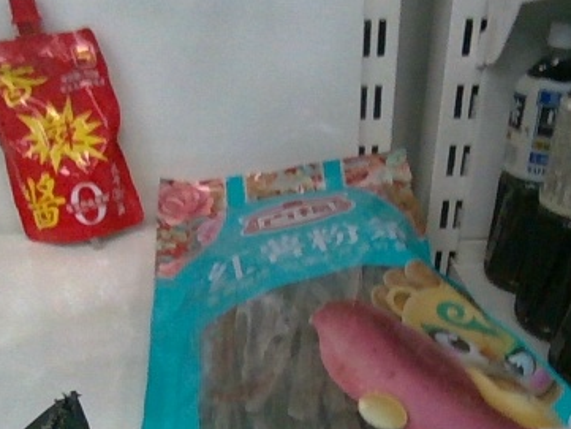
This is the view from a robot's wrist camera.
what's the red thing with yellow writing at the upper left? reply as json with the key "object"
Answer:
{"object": "red pouch with a spout"}
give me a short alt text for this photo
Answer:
packaged food and dark bottles on a white surface beside white slotted uprights.
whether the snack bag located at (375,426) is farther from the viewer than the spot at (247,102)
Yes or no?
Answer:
no
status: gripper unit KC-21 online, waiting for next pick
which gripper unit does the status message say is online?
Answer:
KC-21
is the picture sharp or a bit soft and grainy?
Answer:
it's a bit soft and grainy, so small print is hard to read.
